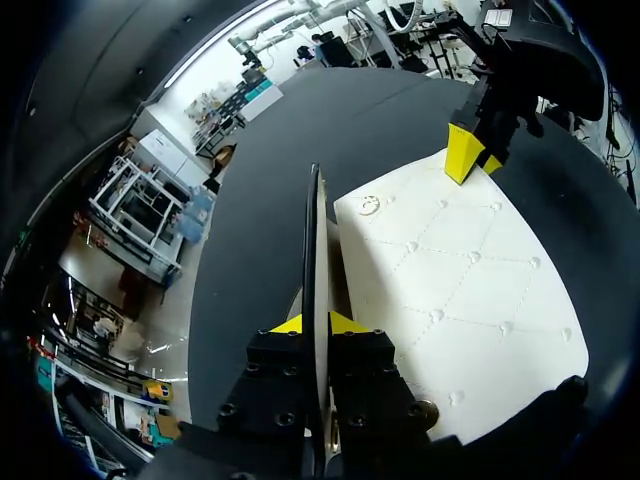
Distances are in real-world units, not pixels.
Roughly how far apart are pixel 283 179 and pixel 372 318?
343 mm

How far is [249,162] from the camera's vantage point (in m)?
0.624

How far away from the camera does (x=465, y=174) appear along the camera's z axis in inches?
4.96

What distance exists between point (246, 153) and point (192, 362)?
2.320 feet

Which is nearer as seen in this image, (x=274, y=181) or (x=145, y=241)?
(x=274, y=181)

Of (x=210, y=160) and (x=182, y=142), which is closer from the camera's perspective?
(x=182, y=142)

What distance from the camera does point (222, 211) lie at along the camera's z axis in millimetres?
519

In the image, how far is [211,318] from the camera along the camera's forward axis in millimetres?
300

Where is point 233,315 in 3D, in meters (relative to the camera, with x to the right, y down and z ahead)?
(-0.124, 0.111, 0.273)

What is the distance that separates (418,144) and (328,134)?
222mm

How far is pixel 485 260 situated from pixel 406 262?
52 millimetres

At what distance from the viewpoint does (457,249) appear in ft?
0.375

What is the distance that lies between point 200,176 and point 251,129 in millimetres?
4140

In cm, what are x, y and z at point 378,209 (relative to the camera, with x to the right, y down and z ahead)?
(4.6, -2.3, 16.1)

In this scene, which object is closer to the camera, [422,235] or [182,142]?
[422,235]

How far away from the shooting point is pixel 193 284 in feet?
7.732

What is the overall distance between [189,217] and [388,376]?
11.437 feet

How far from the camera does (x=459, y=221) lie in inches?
4.80

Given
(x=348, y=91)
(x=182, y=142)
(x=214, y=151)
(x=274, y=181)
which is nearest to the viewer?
(x=274, y=181)

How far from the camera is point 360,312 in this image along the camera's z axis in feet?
0.443

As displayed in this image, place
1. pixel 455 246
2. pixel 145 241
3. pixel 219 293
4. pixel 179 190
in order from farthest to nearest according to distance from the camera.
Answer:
pixel 179 190 → pixel 145 241 → pixel 219 293 → pixel 455 246

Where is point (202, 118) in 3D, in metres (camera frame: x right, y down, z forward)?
(-3.114, -3.180, 4.338)

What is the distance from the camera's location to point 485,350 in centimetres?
6.9
